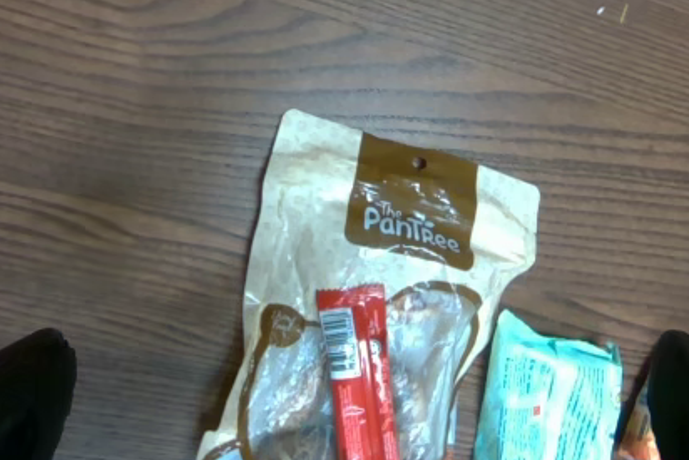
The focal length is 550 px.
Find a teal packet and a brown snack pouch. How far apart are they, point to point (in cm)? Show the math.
Teal packet: pixel (551, 398), depth ≈ 28.8 cm
Brown snack pouch: pixel (388, 214), depth ≈ 27.3 cm
Difference in the image plane ≈ 13.3 cm
Depth difference = 28.8 - 27.3 = 1.5 cm
Straight-line distance = √(difference in the image plane² + depth difference²) = √(13.3² + 1.5²) = 13.4 cm
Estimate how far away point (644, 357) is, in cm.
8.4
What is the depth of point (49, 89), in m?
0.262
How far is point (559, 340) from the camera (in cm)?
29.9
